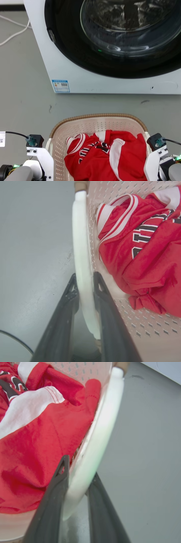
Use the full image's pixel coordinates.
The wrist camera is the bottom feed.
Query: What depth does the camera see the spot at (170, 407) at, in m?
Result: 0.482
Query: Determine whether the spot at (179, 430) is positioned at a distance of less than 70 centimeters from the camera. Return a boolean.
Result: true
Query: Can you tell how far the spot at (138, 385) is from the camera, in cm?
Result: 46.4
